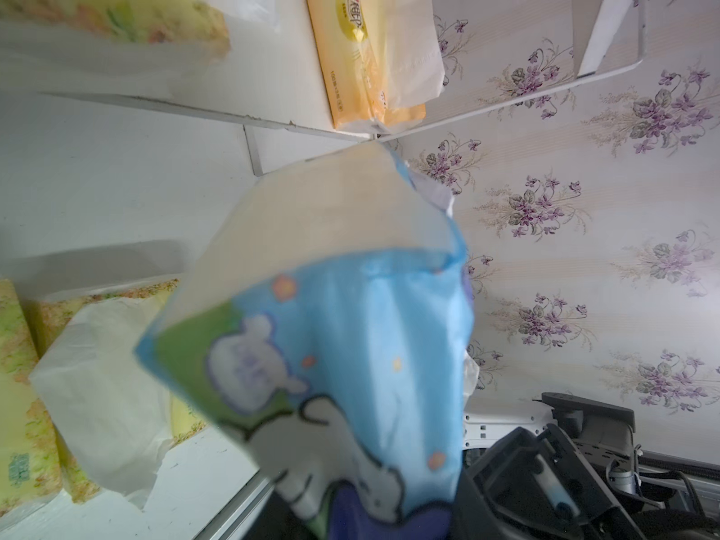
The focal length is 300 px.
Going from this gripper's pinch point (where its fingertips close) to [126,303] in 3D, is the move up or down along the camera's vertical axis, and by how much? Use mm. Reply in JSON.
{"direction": "up", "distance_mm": 28}

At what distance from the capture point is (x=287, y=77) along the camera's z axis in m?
0.196

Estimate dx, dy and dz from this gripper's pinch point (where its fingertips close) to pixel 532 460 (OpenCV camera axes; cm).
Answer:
(9.7, 5.7, 8.0)

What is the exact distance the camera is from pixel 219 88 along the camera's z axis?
156 mm

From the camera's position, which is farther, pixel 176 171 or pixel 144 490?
pixel 176 171

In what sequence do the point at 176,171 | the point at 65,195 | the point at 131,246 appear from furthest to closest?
the point at 176,171 → the point at 131,246 → the point at 65,195

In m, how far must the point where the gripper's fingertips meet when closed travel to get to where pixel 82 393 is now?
0.195

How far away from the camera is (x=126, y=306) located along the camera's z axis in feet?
0.715

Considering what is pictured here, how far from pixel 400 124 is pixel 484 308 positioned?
0.553 meters

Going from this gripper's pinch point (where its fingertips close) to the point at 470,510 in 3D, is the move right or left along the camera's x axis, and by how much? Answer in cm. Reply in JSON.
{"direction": "right", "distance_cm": 1.7}

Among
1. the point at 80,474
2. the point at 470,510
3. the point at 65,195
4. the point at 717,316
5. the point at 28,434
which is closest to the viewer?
the point at 470,510

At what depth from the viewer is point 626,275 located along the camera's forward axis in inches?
21.37

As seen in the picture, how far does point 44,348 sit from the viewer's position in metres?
0.195

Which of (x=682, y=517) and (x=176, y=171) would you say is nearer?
(x=682, y=517)

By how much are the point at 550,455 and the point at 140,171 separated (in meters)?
0.368

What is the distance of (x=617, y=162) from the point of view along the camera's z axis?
1.677 feet

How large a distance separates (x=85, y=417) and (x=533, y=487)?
26.5 centimetres

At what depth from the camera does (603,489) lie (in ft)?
0.534

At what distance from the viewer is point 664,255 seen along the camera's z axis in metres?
0.507

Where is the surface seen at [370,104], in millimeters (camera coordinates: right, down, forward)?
(8, -112, 218)

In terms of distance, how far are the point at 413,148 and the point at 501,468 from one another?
0.638m

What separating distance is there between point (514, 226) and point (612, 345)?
11.58 inches

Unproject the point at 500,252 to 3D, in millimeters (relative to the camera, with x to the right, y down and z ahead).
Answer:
(311, -36, 650)

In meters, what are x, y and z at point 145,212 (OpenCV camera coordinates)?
(-0.185, -0.047, 0.275)

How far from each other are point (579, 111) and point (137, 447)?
0.733 meters

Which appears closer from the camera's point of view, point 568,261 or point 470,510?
point 470,510

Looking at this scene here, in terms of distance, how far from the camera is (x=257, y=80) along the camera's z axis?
0.577 feet
